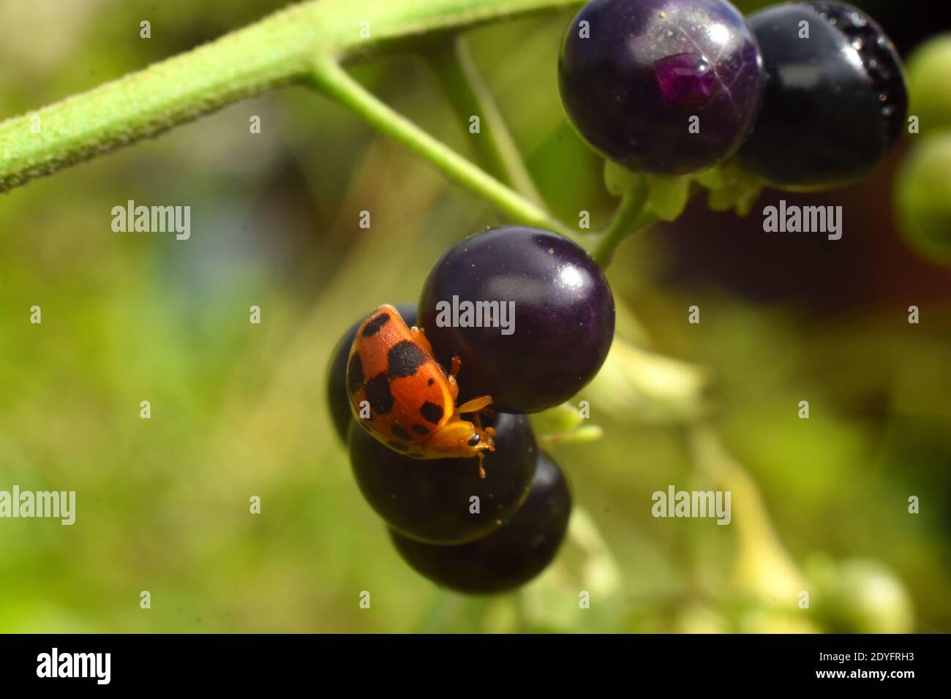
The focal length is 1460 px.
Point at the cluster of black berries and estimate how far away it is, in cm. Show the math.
Position in the image: (516, 383)
Edges: (441, 583), (538, 229)
Size in the image = sqrt((538 - 441)^2 + (583 - 229)^2) = 367 px
Real size: about 1.5 cm
Depth = focal length * real size / size in the image = 1460 * 1.5 / 367 = 6.0 cm
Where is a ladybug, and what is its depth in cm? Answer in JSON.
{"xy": [412, 393], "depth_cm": 5.8}
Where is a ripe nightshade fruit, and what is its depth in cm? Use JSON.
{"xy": [529, 322], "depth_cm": 5.7}
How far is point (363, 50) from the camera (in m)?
0.068
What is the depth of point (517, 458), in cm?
6.2
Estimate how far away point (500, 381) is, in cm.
5.8
